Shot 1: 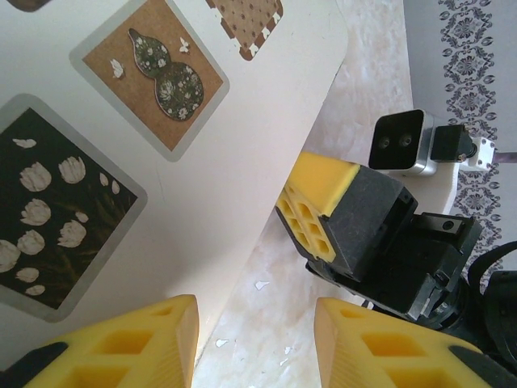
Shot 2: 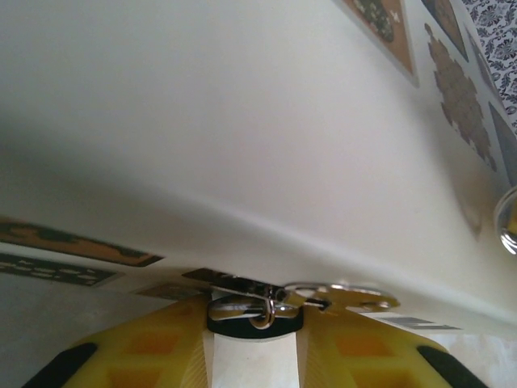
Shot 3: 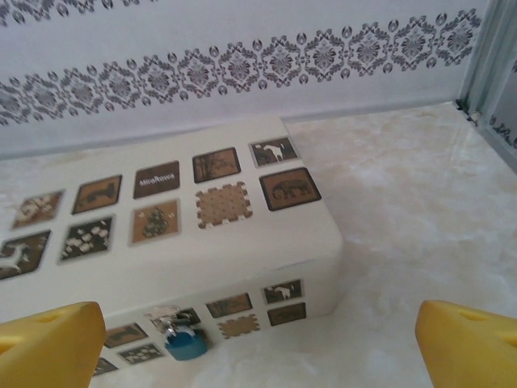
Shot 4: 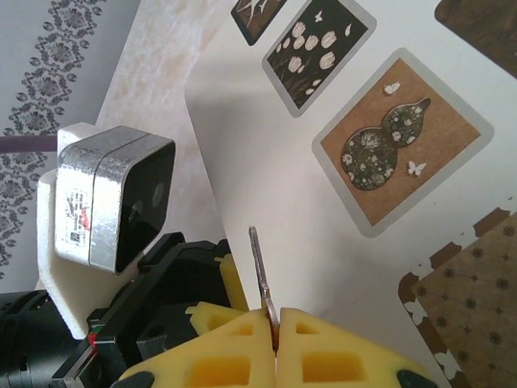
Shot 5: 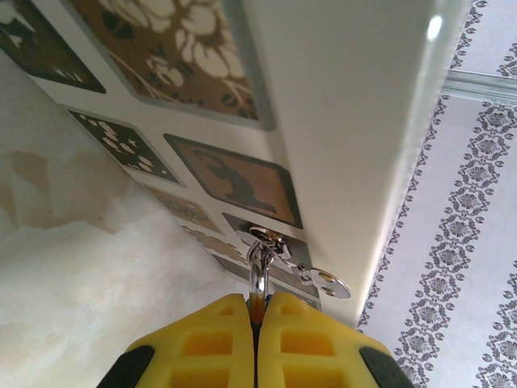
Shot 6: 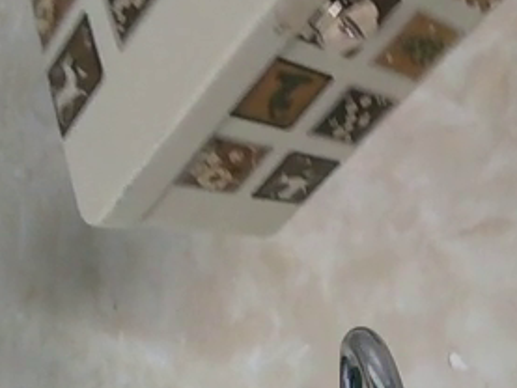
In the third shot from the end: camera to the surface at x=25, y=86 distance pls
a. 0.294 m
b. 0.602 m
b
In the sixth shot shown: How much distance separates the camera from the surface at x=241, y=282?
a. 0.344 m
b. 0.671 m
a
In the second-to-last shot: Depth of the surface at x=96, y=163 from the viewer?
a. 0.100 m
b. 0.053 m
a
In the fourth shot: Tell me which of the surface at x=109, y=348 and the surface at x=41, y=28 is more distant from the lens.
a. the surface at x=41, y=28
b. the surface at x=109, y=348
a
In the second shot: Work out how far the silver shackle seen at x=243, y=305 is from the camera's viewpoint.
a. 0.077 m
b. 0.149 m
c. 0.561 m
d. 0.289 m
a
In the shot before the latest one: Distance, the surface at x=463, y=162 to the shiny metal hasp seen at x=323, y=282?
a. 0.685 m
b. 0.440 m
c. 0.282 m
a
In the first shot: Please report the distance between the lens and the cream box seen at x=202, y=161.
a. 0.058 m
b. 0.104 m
b
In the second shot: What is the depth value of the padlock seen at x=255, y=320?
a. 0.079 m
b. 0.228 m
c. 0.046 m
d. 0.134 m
a
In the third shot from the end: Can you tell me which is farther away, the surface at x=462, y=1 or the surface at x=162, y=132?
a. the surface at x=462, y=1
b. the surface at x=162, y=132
b
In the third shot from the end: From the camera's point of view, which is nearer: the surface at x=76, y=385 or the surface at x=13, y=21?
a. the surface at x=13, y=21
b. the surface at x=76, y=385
b
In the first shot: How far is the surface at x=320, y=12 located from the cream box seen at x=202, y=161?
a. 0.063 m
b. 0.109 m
b
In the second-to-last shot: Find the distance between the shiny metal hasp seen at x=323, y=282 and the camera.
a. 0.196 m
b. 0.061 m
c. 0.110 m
c
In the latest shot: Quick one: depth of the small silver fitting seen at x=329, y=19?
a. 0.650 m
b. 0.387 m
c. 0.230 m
c
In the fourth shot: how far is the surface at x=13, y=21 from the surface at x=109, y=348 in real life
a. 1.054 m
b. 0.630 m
b
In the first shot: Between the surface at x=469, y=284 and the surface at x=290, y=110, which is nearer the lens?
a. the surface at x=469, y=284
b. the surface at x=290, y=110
b
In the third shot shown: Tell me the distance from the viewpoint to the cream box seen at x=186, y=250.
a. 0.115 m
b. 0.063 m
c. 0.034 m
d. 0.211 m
d
